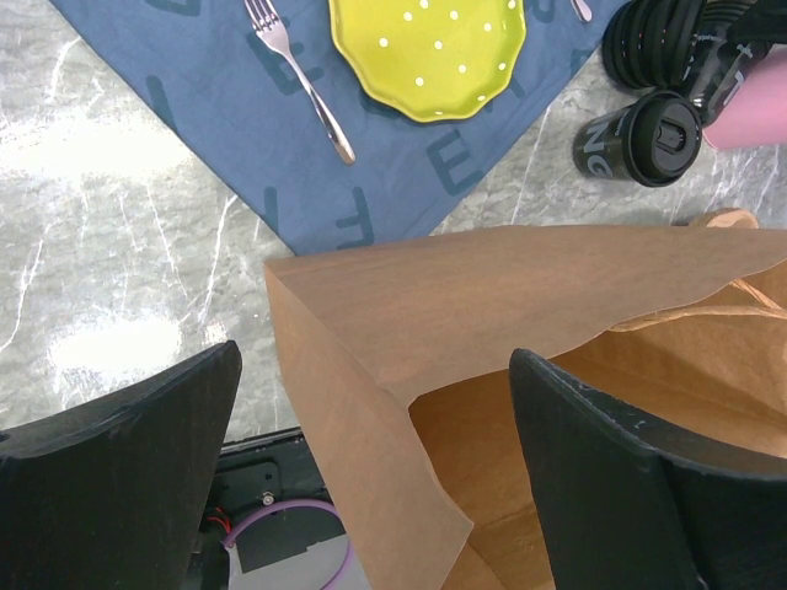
### Is the statement 'the fork at pixel 268,27 is to the right of the gripper, as the camera sees it' true or false?
A: false B: true
A

### Would you disagree or agree with calling it a mistake to say the fork at pixel 268,27 is left of the gripper from the camera's view?
A: agree B: disagree
B

